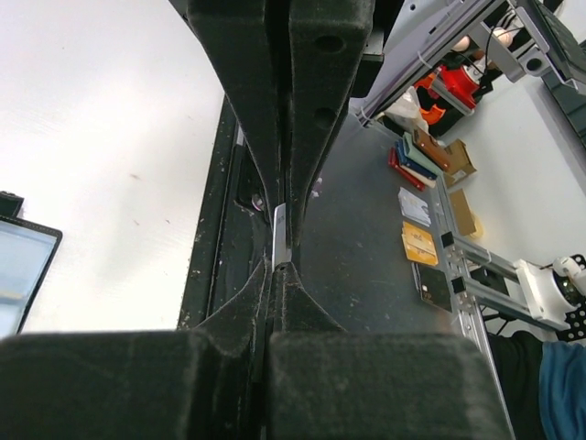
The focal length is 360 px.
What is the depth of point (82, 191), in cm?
38.3
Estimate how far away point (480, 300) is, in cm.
77.2
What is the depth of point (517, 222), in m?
2.242
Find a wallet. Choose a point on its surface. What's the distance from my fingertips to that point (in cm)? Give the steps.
Where the fingertips would meet: pixel (279, 269), depth ≈ 14.9 cm
Wallet: pixel (424, 141), depth ≈ 78.8 cm
Ahead = object depth - fingertip depth = 78.8 - 14.9 = 63.9 cm
Right of the fingertips ≈ 29.1 cm
Down from the fingertips ≈ -20.1 cm
Distance = sqrt(ahead^2 + right^2 + down^2) = sqrt(63.9^2 + 29.1^2 + (-20.1)^2) = 73.0 cm
